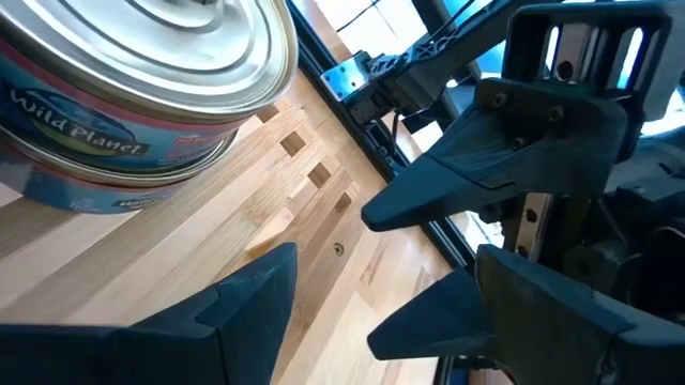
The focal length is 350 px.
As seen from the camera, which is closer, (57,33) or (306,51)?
(57,33)

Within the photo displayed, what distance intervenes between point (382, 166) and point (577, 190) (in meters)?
0.463

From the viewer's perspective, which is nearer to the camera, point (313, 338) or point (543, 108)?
point (543, 108)

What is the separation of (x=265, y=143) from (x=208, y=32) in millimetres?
101

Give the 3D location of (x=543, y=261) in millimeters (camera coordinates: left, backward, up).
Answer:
(-91, -159, -30)

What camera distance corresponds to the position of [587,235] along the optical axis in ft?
0.471

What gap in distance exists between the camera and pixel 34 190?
0.112 meters

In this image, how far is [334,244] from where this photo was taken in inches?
8.22

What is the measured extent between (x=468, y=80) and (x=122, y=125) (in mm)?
842

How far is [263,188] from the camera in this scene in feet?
0.604

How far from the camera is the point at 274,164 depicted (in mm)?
196

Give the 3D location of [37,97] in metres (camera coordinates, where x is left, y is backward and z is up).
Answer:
(0.070, -0.078, 0.022)

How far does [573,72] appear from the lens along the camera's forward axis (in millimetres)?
130

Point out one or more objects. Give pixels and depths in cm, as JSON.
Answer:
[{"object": "shiny-topped tin", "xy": [140, 87], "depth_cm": 7.7}]

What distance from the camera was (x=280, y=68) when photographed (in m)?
0.113

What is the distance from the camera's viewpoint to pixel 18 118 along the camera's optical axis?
3.37 inches

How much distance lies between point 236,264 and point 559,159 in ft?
0.444

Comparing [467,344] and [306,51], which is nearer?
[467,344]
